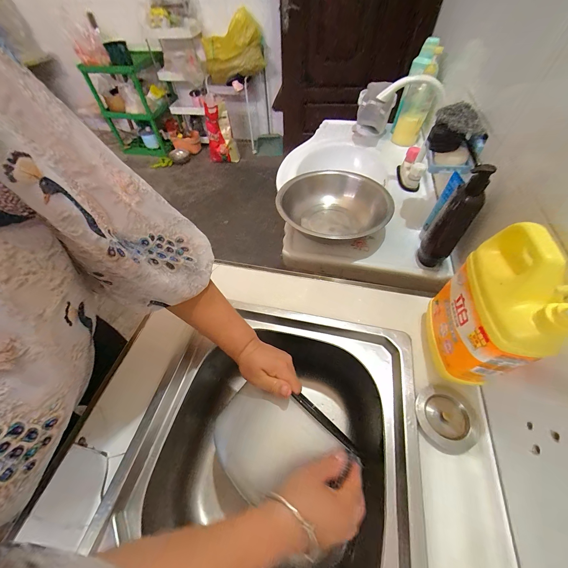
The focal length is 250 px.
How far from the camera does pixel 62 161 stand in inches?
7.96

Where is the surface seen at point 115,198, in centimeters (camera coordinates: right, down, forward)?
(-17.1, -8.7, 25.2)

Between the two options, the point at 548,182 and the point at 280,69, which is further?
the point at 280,69

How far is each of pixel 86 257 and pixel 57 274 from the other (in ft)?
0.117

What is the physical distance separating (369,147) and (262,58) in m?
1.526

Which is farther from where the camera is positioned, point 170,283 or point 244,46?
point 244,46

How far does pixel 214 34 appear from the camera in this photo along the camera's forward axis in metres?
1.748

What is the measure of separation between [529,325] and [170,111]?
293.0cm

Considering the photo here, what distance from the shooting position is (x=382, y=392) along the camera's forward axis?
1.352 ft

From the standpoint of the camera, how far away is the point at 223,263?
56.5 cm

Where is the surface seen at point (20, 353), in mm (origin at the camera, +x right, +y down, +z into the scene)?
(-193, 51, 182)

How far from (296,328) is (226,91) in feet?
8.397

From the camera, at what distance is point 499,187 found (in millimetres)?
458

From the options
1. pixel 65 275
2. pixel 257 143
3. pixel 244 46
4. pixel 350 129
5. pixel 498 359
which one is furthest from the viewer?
pixel 257 143

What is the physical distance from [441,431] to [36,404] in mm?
473

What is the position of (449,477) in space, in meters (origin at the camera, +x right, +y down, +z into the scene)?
(0.223, 0.261, 0.333)

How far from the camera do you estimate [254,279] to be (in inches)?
21.38

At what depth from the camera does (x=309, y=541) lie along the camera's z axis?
0.831 feet

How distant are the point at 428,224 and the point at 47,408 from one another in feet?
2.289

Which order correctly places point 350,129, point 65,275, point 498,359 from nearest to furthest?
point 65,275 → point 498,359 → point 350,129

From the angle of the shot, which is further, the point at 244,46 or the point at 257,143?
the point at 257,143

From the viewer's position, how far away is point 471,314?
32.3 cm

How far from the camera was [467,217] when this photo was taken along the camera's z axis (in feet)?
1.515
